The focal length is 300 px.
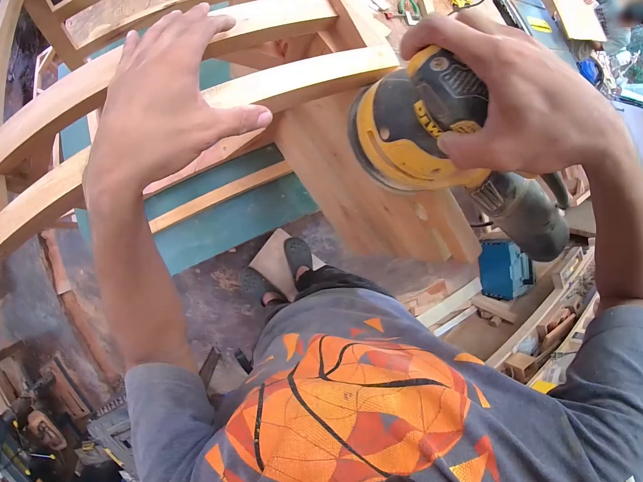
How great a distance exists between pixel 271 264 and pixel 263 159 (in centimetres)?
74.0

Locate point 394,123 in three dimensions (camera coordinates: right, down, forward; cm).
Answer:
(5.5, -9.0, 21.3)

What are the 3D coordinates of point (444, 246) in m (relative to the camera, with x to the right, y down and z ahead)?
(0.148, 0.008, 0.338)

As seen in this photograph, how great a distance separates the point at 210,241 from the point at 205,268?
0.901 m

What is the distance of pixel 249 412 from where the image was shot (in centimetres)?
22.9

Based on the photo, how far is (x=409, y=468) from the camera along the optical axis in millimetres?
138

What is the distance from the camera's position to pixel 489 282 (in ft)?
5.954

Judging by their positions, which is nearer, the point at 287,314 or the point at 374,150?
the point at 374,150

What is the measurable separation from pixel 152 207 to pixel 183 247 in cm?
11.4

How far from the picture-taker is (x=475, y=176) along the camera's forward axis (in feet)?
0.788

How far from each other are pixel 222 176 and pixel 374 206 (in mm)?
385

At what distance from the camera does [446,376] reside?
215 mm

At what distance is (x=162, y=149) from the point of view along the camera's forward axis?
0.149 m

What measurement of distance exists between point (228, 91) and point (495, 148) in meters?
0.188

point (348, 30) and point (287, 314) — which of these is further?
point (287, 314)

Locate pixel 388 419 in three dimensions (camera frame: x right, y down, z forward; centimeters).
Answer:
(4.4, 12.9, 18.2)

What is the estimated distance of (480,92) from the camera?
144mm

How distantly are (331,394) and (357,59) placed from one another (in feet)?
0.952

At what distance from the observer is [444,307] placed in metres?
1.841

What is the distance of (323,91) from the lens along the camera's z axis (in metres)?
0.228
